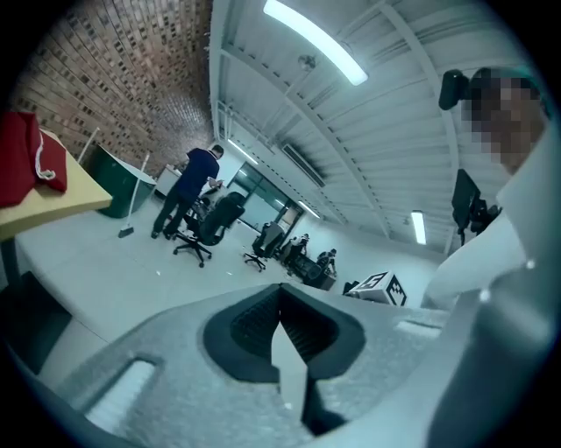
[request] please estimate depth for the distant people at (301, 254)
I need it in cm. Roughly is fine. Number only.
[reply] 489
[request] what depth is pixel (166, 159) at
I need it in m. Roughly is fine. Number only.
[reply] 2.26
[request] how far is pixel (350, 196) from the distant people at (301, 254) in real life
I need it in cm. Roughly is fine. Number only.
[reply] 271
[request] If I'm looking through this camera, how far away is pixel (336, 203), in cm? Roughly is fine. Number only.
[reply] 415
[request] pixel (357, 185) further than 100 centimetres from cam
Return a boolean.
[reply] True
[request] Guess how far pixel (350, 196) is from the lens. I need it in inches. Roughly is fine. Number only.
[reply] 129
